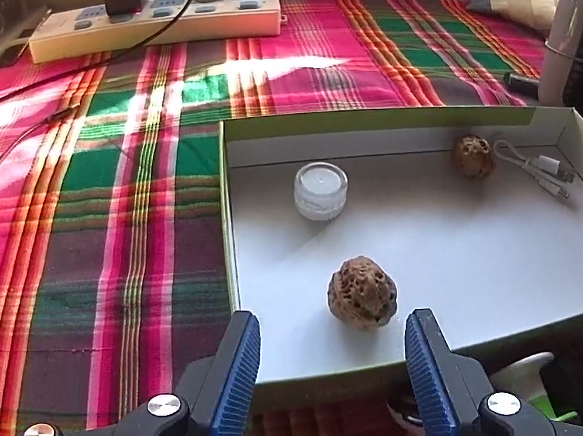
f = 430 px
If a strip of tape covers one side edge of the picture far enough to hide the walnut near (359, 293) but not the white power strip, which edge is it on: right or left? right
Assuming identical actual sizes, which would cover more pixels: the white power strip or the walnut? the walnut
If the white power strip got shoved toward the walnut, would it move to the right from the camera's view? yes
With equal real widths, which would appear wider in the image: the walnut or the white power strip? the walnut
